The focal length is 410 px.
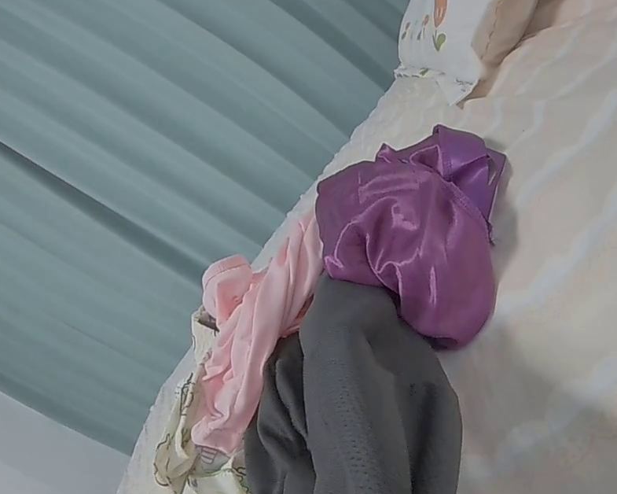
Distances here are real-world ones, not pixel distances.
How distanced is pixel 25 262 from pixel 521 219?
2327mm

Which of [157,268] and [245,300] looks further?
[157,268]

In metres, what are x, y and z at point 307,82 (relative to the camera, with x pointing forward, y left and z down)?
(1.480, 0.014, -0.593)

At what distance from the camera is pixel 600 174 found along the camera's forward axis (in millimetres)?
202

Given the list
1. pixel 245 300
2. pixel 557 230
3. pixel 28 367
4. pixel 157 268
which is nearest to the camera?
pixel 557 230

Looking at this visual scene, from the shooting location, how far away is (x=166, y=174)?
1.680m

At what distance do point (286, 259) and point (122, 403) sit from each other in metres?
2.522

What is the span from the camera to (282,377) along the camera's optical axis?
0.962ft

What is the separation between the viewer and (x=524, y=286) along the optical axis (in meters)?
0.205

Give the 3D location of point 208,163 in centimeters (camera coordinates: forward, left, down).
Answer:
(164.4, 39.3, -33.3)

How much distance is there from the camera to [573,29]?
0.356m

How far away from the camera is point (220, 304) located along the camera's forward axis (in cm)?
40.7

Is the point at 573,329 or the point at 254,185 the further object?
the point at 254,185

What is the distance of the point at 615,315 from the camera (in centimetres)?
14.2

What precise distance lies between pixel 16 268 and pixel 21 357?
68.4cm

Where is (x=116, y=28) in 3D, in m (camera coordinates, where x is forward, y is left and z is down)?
(1.429, 0.712, -0.816)

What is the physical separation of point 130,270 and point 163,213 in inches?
14.20

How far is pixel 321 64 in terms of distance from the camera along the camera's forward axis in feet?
4.755

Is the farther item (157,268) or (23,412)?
(23,412)

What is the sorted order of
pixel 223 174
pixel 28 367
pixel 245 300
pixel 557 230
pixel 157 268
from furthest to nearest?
1. pixel 28 367
2. pixel 157 268
3. pixel 223 174
4. pixel 245 300
5. pixel 557 230

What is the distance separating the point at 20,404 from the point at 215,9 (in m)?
2.688

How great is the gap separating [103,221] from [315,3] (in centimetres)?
123.2

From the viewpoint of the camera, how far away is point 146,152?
5.393 ft
